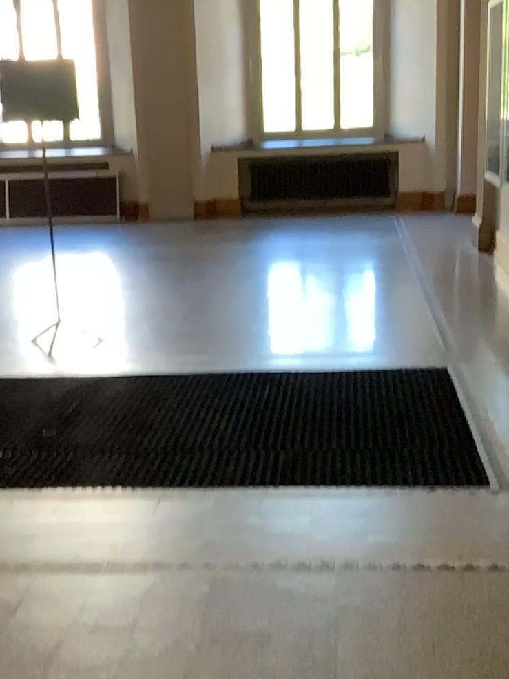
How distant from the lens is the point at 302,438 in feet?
15.9

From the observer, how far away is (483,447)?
4661mm

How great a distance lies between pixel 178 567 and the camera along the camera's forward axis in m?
3.61

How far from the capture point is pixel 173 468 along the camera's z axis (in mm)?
4540

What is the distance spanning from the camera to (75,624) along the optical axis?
3228 millimetres
